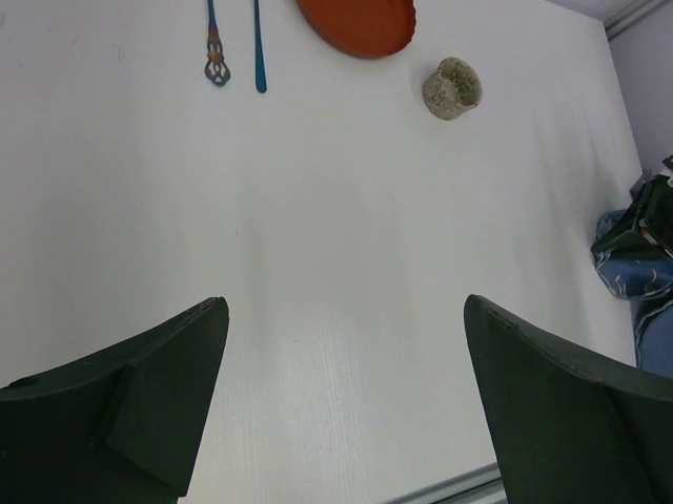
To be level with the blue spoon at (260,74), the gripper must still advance 0.348 m.
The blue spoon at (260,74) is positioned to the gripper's left.
